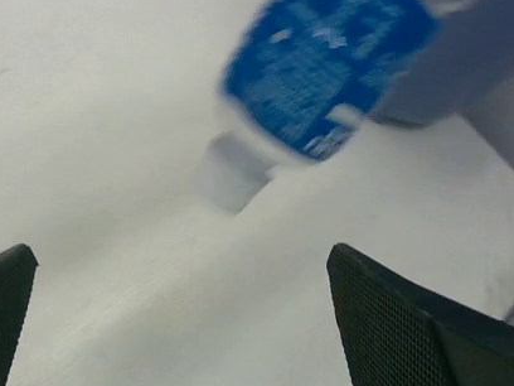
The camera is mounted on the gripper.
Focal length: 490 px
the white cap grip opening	1.1 inches
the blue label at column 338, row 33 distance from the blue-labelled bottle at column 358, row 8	0.4 inches
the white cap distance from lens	8.5 inches
